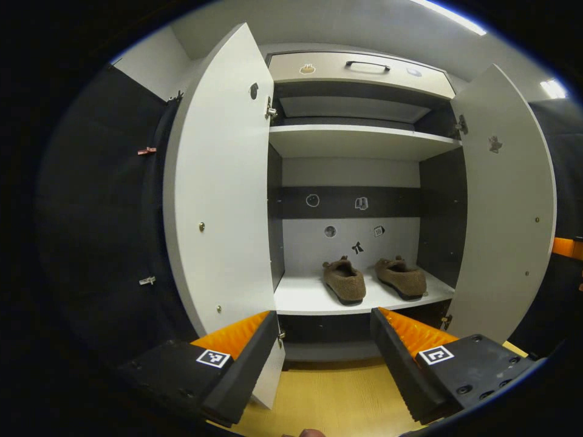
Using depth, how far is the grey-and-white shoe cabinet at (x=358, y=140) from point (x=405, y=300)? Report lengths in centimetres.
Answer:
47.4 centimetres.
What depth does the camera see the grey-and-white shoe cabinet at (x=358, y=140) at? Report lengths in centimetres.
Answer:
44.0 centimetres.
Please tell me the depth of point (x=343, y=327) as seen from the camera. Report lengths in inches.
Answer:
21.3 inches.
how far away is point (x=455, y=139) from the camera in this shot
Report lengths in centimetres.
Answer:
33.4 centimetres.
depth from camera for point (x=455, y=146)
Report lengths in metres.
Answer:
0.341 metres.
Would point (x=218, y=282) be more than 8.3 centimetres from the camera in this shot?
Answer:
Yes.
